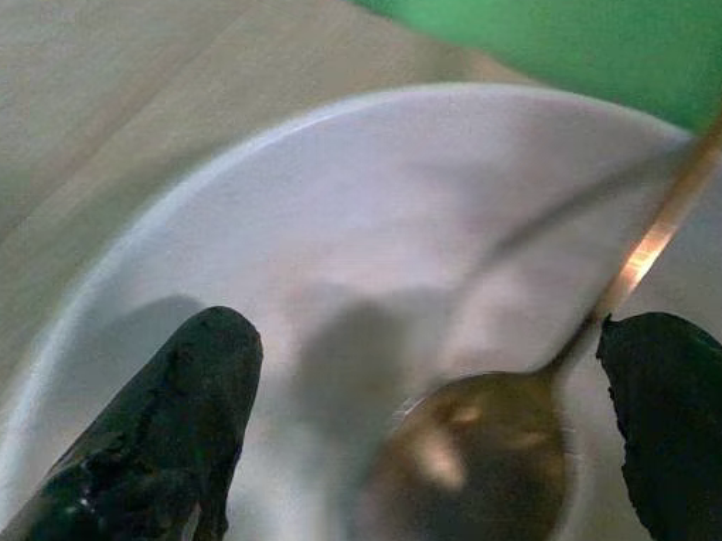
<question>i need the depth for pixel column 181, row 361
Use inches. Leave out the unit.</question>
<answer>3.1</answer>
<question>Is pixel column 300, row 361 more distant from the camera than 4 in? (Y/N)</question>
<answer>Y.</answer>
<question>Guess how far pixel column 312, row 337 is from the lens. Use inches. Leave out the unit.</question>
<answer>5.5</answer>
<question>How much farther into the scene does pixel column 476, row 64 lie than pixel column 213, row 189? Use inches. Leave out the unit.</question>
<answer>3.6</answer>
